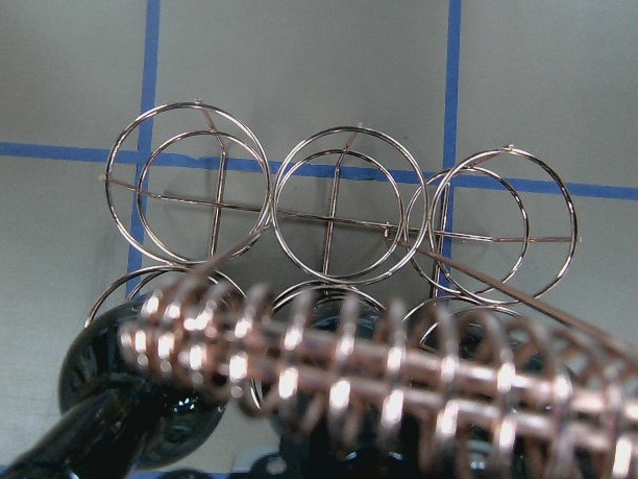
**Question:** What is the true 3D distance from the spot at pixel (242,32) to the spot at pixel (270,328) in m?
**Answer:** 0.286

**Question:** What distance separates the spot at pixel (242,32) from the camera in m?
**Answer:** 0.374

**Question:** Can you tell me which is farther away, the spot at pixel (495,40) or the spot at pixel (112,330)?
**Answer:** spot at pixel (495,40)

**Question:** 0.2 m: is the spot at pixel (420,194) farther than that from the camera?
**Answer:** yes

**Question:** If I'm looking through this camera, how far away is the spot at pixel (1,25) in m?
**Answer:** 0.365

